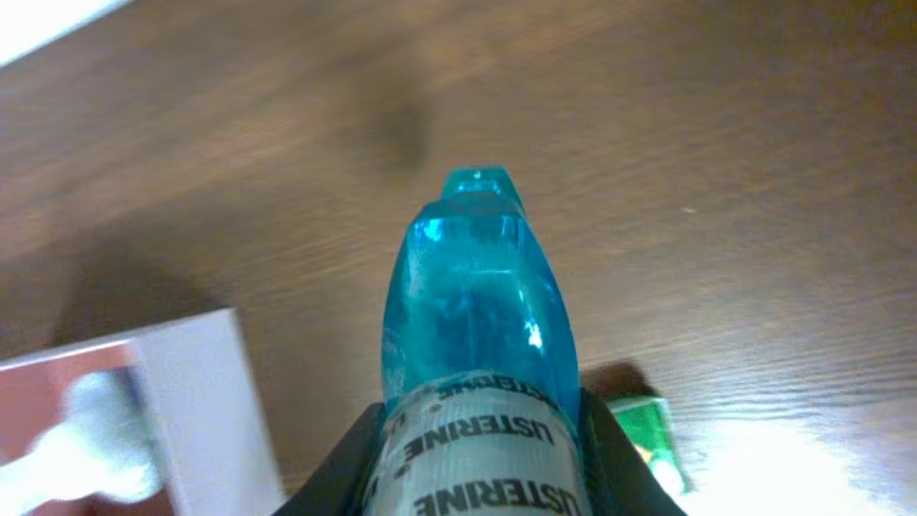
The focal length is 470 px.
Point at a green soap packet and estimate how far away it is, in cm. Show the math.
Location: (641, 410)
Opposite edges: (632, 397), (686, 480)
Size in the image = sqrt((686 - 632)**2 + (480 - 397)**2) = 99 px
Physical size ~ 5.9 cm
Distance = focal length * physical size / size in the image = 470 * 5.9 / 99 = 28.0 cm
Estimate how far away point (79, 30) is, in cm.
36.1
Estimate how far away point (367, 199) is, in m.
0.330
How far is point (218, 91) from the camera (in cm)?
34.3
